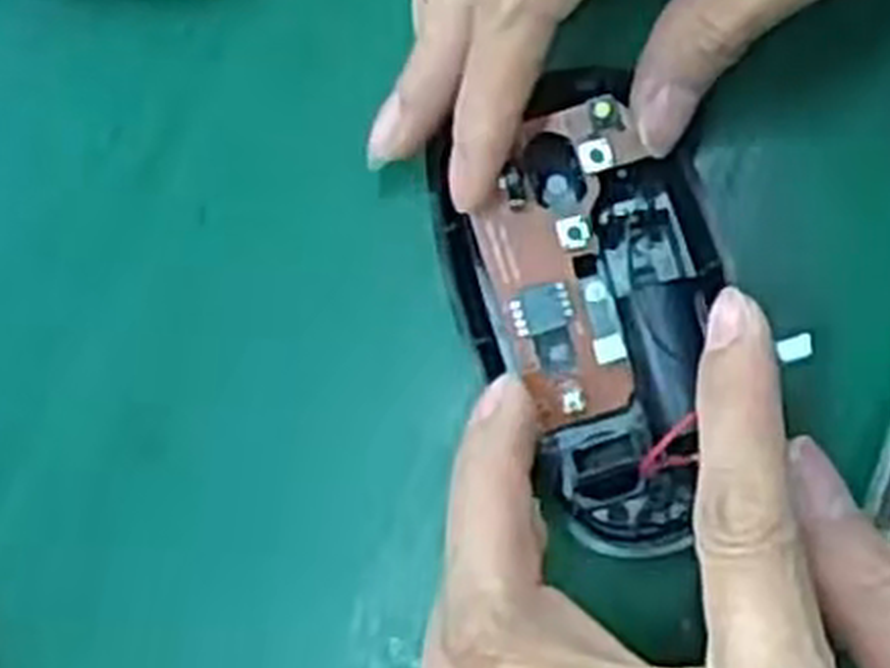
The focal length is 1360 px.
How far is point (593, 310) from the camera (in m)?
0.28
